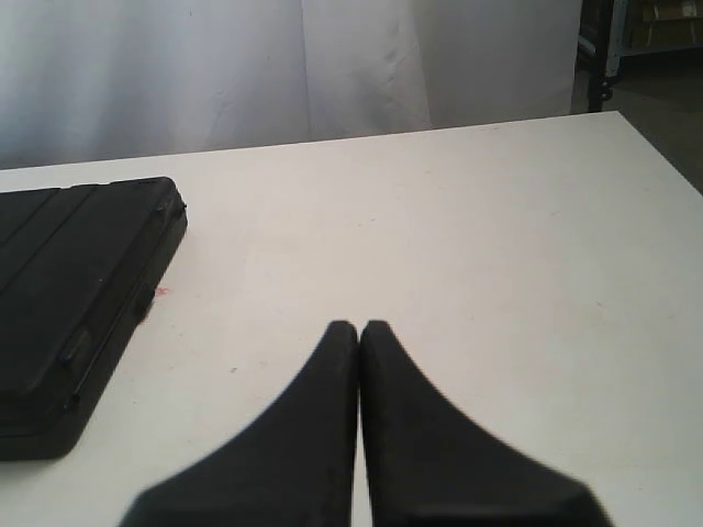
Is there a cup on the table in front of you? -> No, there's no cup
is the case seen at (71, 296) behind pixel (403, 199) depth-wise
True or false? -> False.
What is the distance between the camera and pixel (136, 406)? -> 35.4 cm or so.
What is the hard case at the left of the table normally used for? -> Storing and carrying things
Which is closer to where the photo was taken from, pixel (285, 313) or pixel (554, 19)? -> The nearer one is pixel (285, 313).
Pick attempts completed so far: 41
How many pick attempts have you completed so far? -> I have completed 41 pick attempts so far.
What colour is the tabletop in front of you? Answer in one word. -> White
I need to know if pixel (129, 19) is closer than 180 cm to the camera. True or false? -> True.
